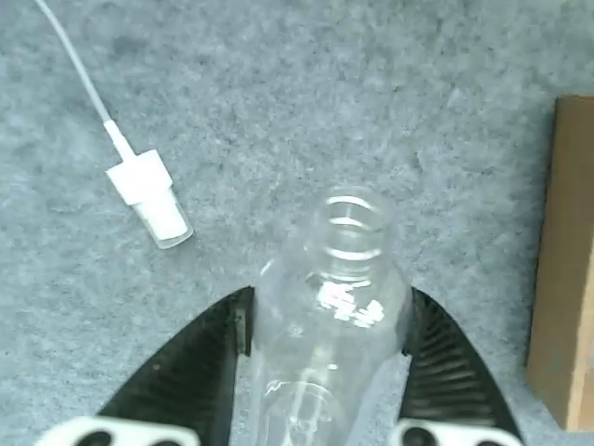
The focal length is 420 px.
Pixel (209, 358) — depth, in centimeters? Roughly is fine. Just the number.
10
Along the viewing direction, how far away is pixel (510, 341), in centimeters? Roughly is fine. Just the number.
23
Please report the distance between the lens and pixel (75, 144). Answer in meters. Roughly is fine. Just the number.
0.19
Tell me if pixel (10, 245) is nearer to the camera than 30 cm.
yes
